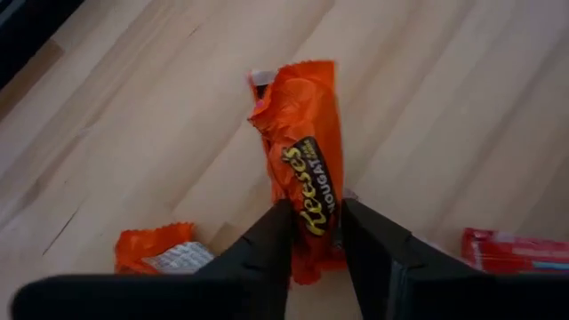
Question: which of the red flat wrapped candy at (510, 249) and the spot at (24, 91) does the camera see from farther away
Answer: spot at (24, 91)

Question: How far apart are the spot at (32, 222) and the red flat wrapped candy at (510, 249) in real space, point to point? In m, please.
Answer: 0.202

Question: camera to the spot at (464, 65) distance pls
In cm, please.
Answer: 12.3

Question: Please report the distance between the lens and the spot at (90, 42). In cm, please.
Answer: 16.0

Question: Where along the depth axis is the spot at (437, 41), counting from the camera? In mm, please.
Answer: 128

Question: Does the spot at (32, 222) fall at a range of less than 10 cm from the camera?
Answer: No

